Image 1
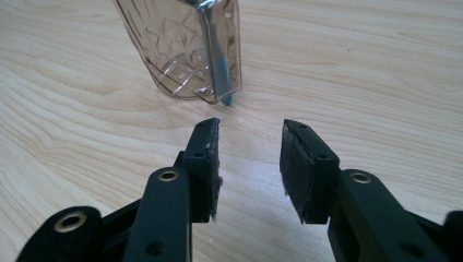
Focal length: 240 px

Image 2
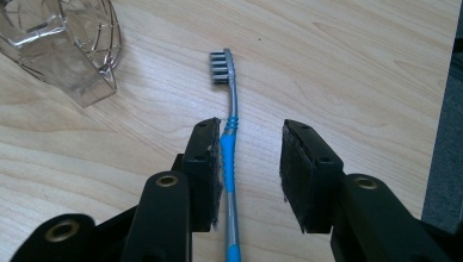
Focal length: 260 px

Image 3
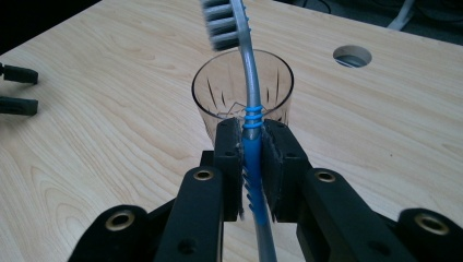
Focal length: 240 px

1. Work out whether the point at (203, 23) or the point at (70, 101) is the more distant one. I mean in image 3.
The point at (203, 23) is the more distant one.
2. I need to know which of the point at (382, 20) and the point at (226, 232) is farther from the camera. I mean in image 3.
The point at (382, 20), by depth.
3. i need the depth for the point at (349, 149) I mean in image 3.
Estimated at 24.6 cm.
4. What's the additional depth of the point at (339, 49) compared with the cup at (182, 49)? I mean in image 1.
6.6 cm behind.
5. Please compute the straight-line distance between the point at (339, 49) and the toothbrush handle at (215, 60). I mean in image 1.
The distance is about 13.1 cm.
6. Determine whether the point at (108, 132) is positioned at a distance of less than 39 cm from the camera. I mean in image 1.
Yes.
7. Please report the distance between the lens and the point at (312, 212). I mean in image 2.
8.0 cm or so.
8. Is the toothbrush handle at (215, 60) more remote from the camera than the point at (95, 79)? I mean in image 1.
No.
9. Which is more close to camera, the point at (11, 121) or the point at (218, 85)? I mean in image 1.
The point at (218, 85).
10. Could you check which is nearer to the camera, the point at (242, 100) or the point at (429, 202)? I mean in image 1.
It looks like the point at (429, 202) is nearer.
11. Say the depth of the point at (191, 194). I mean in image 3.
6.5 cm from the camera.
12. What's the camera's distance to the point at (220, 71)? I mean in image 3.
It's roughly 20.5 cm from the lens.
